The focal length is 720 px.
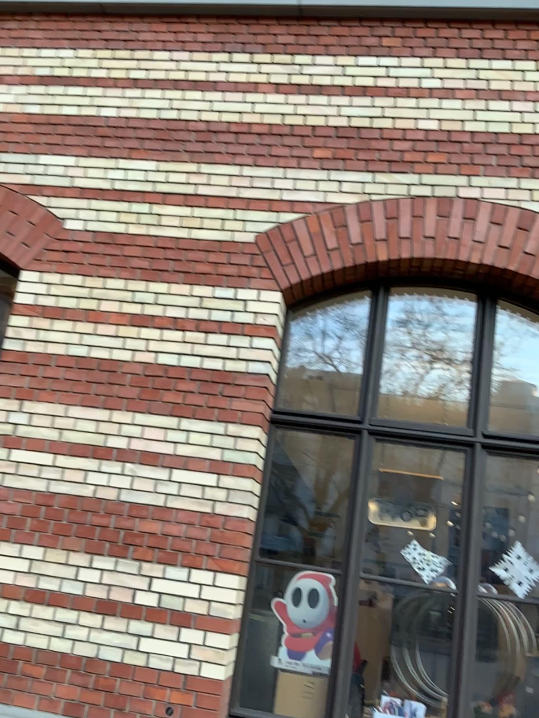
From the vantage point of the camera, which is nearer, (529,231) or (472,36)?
(529,231)

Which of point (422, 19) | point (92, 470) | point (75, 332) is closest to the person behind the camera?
point (92, 470)

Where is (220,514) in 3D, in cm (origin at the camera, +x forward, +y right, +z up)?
(369, -26, -80)

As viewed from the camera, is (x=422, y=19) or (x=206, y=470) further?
(x=422, y=19)

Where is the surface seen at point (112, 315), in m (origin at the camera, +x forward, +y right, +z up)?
(4.08, -0.89, 0.25)

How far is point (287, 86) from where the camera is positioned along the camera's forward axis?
4.40 m

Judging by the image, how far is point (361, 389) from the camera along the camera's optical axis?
4024 mm

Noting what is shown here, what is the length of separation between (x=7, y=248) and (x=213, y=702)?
2.82 m

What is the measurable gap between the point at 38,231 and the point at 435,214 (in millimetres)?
2342

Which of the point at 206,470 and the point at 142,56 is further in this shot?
the point at 142,56

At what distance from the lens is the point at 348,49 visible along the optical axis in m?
4.41

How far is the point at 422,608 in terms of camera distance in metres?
3.70

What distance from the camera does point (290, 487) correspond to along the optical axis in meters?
3.98

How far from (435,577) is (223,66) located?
3291 millimetres

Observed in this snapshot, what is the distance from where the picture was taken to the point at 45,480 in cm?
385

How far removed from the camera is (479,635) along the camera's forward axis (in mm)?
3658

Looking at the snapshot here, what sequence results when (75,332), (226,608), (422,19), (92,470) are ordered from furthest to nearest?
(422,19), (75,332), (92,470), (226,608)

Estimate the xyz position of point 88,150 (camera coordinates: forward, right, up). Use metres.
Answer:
(4.44, -1.12, 1.29)

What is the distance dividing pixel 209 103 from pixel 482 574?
3161 mm

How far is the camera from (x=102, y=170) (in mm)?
4379

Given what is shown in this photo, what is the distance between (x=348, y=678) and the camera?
3.67m

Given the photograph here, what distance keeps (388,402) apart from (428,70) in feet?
6.62

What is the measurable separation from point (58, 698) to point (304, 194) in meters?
2.98
